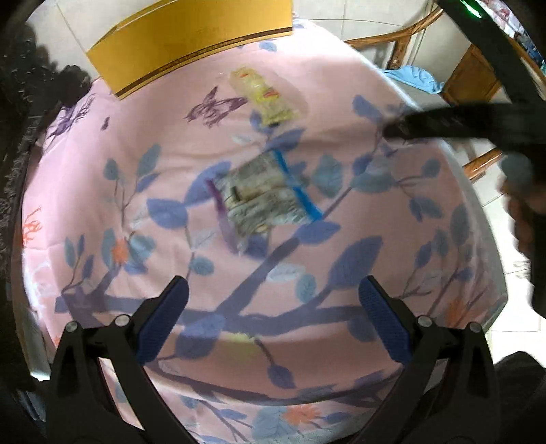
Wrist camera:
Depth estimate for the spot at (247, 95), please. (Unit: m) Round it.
approximately 0.21 m
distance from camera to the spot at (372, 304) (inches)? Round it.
approximately 4 in
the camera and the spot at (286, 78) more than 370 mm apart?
no
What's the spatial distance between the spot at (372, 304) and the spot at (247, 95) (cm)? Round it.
approximately 23 cm
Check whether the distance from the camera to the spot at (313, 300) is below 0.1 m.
no
